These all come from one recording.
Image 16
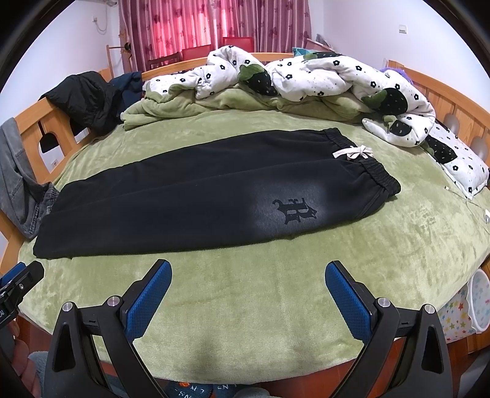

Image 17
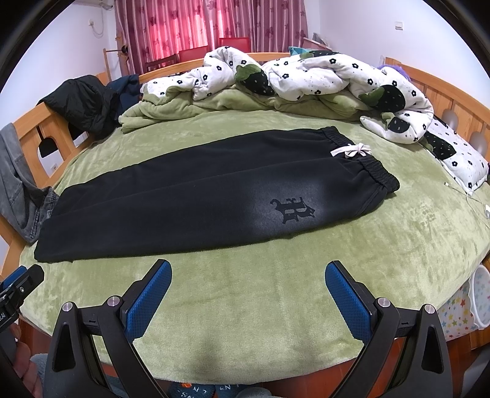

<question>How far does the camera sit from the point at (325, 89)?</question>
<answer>55.2 cm</answer>
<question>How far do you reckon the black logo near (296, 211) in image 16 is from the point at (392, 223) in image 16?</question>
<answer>20.7 cm</answer>
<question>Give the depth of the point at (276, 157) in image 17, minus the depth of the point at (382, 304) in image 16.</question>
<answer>38.1 cm</answer>
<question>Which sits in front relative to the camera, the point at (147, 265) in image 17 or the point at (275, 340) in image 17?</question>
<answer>The point at (275, 340) in image 17</answer>
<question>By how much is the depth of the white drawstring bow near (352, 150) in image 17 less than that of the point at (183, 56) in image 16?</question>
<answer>115.9 cm</answer>
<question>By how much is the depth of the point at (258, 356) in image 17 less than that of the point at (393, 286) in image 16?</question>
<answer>3.4 cm</answer>
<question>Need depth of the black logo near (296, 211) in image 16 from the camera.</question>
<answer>30.9 cm</answer>
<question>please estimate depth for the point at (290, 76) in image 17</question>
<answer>55.8 cm</answer>
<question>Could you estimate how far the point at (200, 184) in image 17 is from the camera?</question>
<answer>35.8 cm</answer>
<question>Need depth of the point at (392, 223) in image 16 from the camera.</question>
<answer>29.1 cm</answer>
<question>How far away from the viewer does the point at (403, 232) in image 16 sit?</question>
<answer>27.4 cm</answer>
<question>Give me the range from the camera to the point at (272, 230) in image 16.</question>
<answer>28.8 cm</answer>
